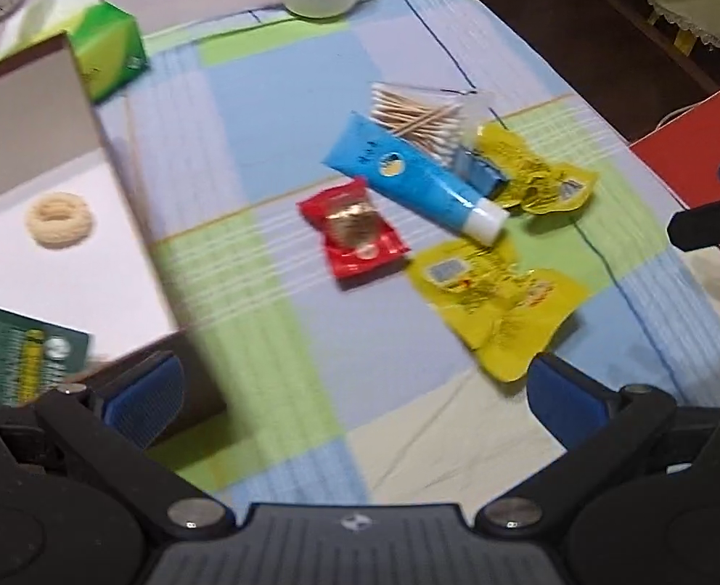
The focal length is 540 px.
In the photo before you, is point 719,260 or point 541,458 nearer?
point 541,458

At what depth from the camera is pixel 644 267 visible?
37.4cm

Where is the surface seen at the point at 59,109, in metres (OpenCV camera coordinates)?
(-0.225, -0.131, 0.342)

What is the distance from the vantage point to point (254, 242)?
36.8cm

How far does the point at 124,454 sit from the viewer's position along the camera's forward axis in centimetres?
7.5

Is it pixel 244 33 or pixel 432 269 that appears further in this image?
pixel 244 33

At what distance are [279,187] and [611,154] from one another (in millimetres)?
285

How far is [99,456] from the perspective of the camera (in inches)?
2.88

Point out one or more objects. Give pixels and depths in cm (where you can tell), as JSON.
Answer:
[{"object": "green packet", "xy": [14, 353], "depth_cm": 28.4}, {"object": "ring biscuit", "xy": [57, 218]}, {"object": "green tissue box", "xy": [104, 44], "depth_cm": 38.6}]

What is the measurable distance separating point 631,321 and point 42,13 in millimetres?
546

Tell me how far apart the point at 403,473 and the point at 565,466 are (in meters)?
0.243

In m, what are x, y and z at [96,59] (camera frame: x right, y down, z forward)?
(-0.224, -0.190, 0.387)

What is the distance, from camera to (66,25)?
376 millimetres

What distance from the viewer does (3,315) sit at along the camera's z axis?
0.934ft

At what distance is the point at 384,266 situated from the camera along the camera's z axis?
1.194 feet

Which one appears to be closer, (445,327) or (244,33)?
(445,327)

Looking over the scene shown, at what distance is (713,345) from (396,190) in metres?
0.269

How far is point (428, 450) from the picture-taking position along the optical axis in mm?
310
